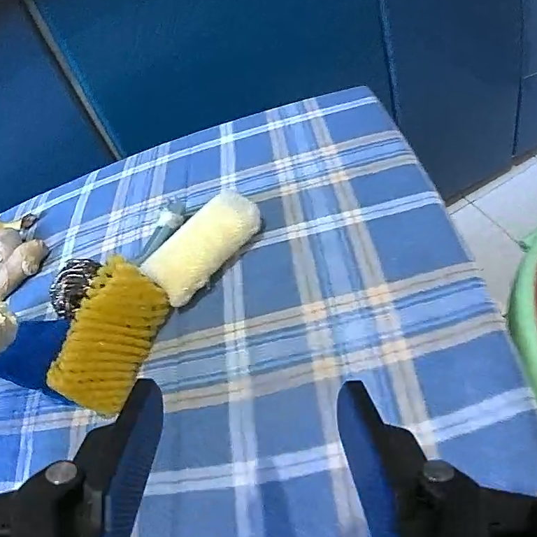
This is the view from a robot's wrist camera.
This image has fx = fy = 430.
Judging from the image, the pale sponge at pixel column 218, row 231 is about 8.3 cm long.
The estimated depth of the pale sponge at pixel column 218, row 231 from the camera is 28.0 cm.
